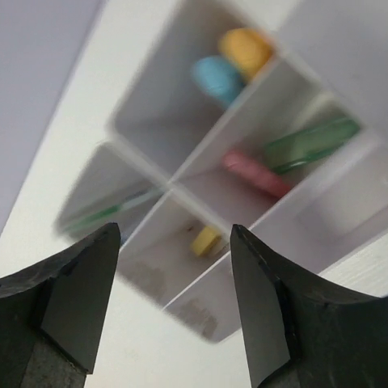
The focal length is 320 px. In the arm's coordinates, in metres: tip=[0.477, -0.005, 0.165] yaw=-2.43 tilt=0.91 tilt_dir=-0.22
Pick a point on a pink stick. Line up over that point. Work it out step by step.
Pink stick: at (255, 174)
Going straight down, the gripper lands at: (265, 198)
Gap right in the image ≈ -0.001 m
Gap up in the image ≈ 0.018 m
Image right, in the arm's axes = (cos(yaw), sin(yaw)) = (cos(-2.43), sin(-2.43)) = (-0.757, -0.653)
Image up, in the arm's axes = (-sin(yaw), cos(yaw)) = (0.653, -0.757)
Move = gap right · image right + gap up · image up = -0.001 · (-0.757, -0.653) + 0.018 · (0.653, -0.757) = (0.013, -0.013) m
Goal = tip + move = (0.477, -0.005) + (0.013, -0.013) = (0.490, -0.018) m
Distance to move = √(0.013² + (-0.013)²) = 0.018 m
Lined up before the move (within 0.02 m)? 0.018 < 0.02, so yes
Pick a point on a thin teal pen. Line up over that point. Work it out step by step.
Thin teal pen: at (110, 212)
Going straight down, the gripper lands at: (265, 198)
Gap right in the image ≈ -0.107 m
Gap up in the image ≈ -0.017 m
Image right, in the arm's axes = (cos(yaw), sin(yaw)) = (cos(-2.43), sin(-2.43)) = (-0.757, -0.653)
Image up, in the arm's axes = (-sin(yaw), cos(yaw)) = (0.653, -0.757)
Move = gap right · image right + gap up · image up = -0.107 · (-0.757, -0.653) + (-0.017) · (0.653, -0.757) = (0.070, 0.083) m
Goal = tip + move = (0.477, -0.005) + (0.070, 0.083) = (0.547, 0.078) m
Distance to move = √(0.070² + 0.083²) = 0.109 m
Lined up before the move (within 0.02 m)? 0.109 ≥ 0.02, so no
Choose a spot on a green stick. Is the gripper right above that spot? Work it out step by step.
Green stick: at (312, 142)
Going straight down, the gripper lands at: (265, 198)
Gap right in the image ≈ 0.024 m
Gap up in the image ≈ 0.040 m
Image right, in the arm's axes = (cos(yaw), sin(yaw)) = (cos(-2.43), sin(-2.43)) = (-0.757, -0.653)
Image up, in the arm's axes = (-sin(yaw), cos(yaw)) = (0.653, -0.757)
Move = gap right · image right + gap up · image up = 0.024 · (-0.757, -0.653) + 0.040 · (0.653, -0.757) = (0.008, -0.046) m
Goal = tip + move = (0.477, -0.005) + (0.008, -0.046) = (0.485, -0.051) m
Distance to move = √(0.008² + (-0.046)²) = 0.047 m
Lined up (within 0.02 m)? 0.047 ≥ 0.02, so no
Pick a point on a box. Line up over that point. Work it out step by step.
Box: at (340, 218)
Going straight down, the gripper lands at: (265, 198)
Gap right in the image ≈ 0.043 m
Gap up in the image ≈ -0.019 m
Image right, in the arm's axes = (cos(yaw), sin(yaw)) = (cos(-2.43), sin(-2.43)) = (-0.757, -0.653)
Image up, in the arm's axes = (-sin(yaw), cos(yaw)) = (0.653, -0.757)
Move = gap right · image right + gap up · image up = 0.043 · (-0.757, -0.653) + (-0.019) · (0.653, -0.757) = (-0.045, -0.014) m
Goal = tip + move = (0.477, -0.005) + (-0.045, -0.014) = (0.432, -0.019) m
Distance to move = √((-0.045)² + (-0.014)²) = 0.047 m
Lined up before the move (within 0.02 m)? 0.047 ≥ 0.02, so no
